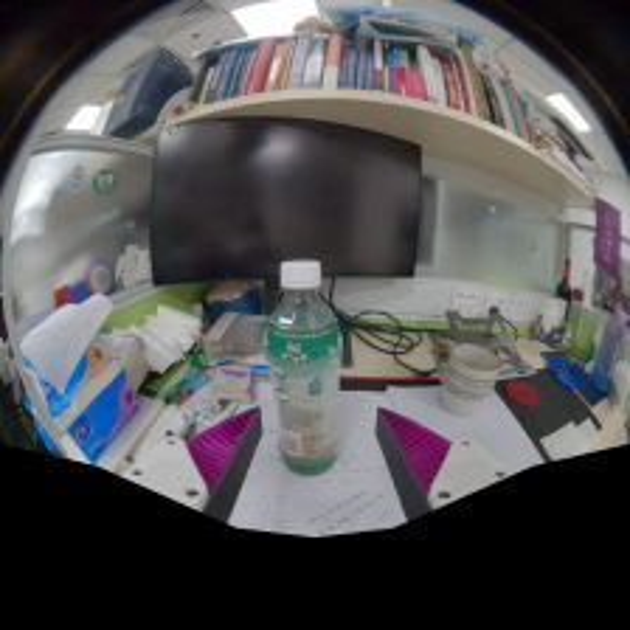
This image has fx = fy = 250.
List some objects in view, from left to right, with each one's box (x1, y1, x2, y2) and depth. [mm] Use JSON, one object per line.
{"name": "black computer monitor", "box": [149, 118, 422, 284], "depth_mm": 386}
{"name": "white paper sheet", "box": [231, 382, 405, 537], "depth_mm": 196}
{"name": "clear plastic bottle", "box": [264, 262, 343, 475], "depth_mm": 167}
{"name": "white paper sheet", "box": [388, 385, 543, 475], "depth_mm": 254}

